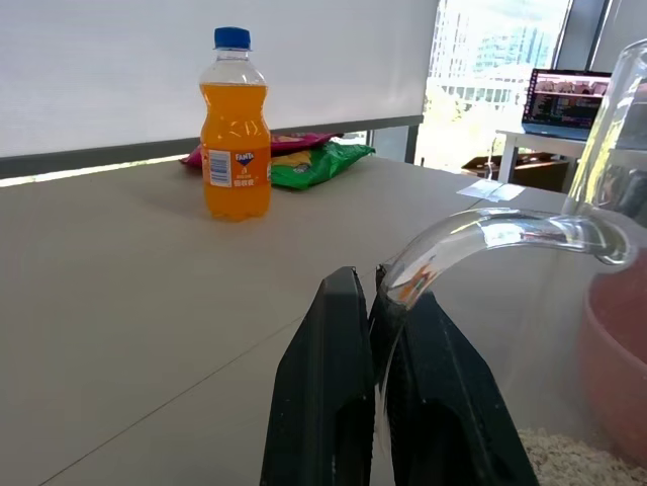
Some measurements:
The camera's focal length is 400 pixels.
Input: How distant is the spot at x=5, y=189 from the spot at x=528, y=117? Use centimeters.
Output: 141.9 centimeters
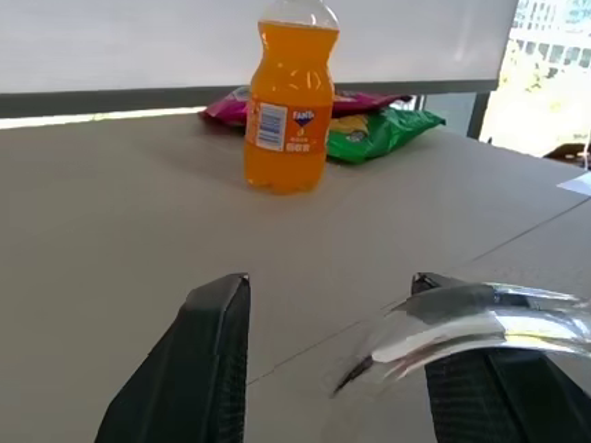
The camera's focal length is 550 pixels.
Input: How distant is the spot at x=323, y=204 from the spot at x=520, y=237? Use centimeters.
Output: 14.3 centimeters
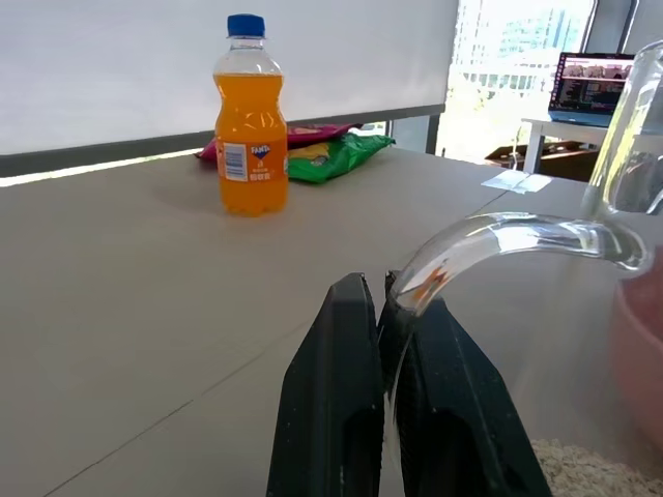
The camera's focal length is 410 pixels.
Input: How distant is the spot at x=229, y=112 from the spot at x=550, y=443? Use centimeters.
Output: 31.9 centimeters
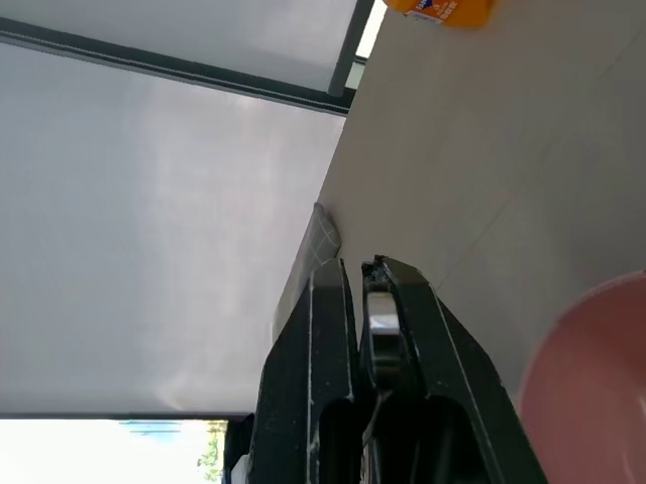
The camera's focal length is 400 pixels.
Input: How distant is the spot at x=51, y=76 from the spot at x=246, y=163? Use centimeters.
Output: 41.0 centimeters
